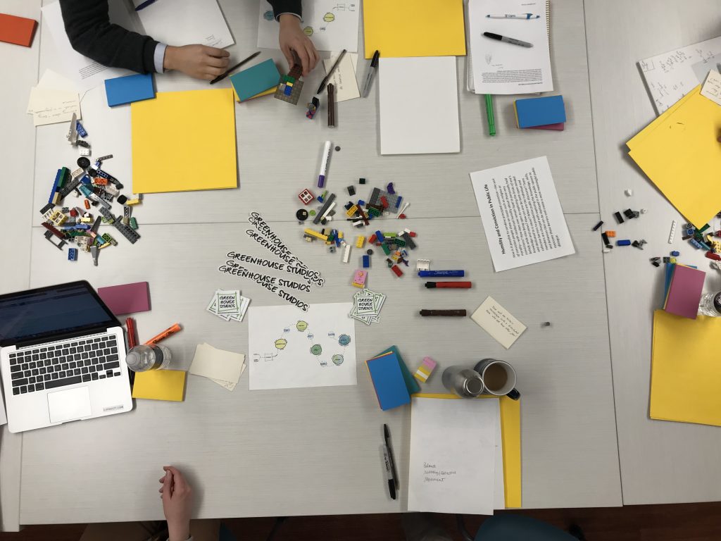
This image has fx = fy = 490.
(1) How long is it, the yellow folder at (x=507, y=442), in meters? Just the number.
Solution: 0.3
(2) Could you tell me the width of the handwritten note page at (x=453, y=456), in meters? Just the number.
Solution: 0.2
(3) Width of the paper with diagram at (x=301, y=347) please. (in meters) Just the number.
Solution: 0.3
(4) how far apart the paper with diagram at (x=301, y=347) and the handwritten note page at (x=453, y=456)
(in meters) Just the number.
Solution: 0.5
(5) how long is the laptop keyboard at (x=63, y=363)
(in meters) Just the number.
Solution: 0.3
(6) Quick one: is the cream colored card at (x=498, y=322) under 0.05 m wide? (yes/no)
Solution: no
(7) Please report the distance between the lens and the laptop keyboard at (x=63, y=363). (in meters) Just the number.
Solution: 1.2
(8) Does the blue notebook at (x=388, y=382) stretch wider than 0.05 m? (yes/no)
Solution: yes
